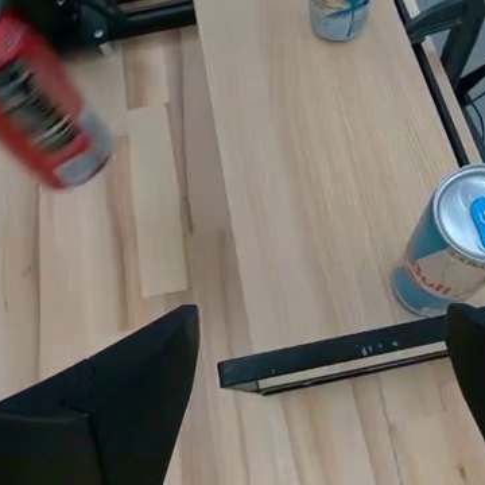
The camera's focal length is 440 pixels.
Question: If we keep only the pixel columns to the left of the canned beverage @ column 3, row 74's center, is the white printed can @ column 336, row 26's center kept?
Answer: no

Question: After exchanging the two side halves of this picture, would the left half contain the canned beverage @ column 3, row 74?
Answer: no

Question: Imagine walking toward the camera from a point far beyond both objects along its line of sight. Which would you reach second, the canned beverage @ column 3, row 74 or the white printed can @ column 336, row 26?
Answer: the canned beverage

